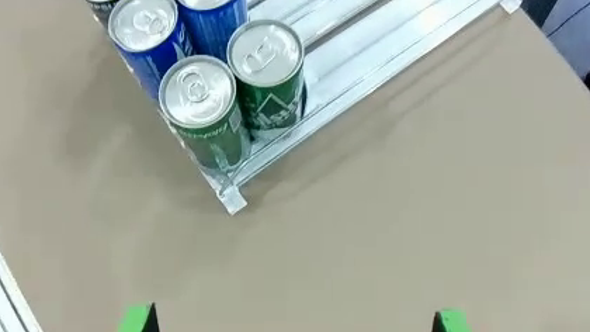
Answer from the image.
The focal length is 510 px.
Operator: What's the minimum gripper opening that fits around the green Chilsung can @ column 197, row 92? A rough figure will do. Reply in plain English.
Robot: Best guess: 5 cm.
